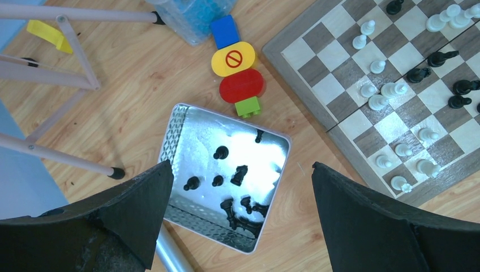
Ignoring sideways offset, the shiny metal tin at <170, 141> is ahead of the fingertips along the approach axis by 147 mm.
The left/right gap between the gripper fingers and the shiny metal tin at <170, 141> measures 111 mm left.
